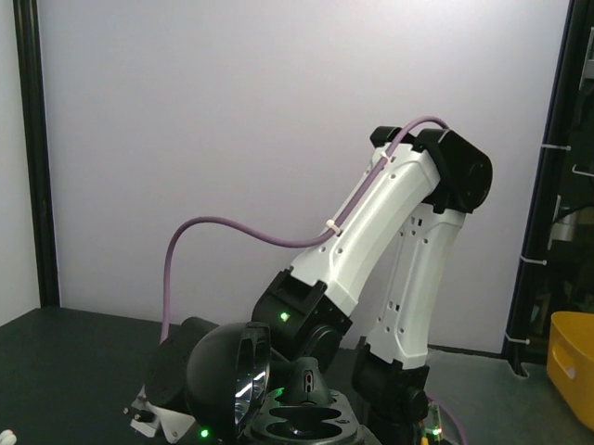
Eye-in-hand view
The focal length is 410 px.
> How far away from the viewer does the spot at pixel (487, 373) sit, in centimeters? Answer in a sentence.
Along the camera's viewing axis, the spot at pixel (487, 373) is 73.3 cm out.
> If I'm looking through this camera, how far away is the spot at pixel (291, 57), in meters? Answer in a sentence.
Relative to the camera, the spot at pixel (291, 57) sits at a depth of 0.735 m.
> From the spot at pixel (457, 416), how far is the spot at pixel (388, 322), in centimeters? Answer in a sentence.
The spot at pixel (388, 322) lies at a distance from the spot at pixel (457, 416) of about 26.7 cm.
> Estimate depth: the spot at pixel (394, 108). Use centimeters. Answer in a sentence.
From where the picture was taken, the spot at pixel (394, 108) is about 72.5 cm away.
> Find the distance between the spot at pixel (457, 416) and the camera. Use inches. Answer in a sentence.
The camera is separated from the spot at pixel (457, 416) by 24.1 in.
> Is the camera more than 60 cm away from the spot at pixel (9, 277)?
Yes
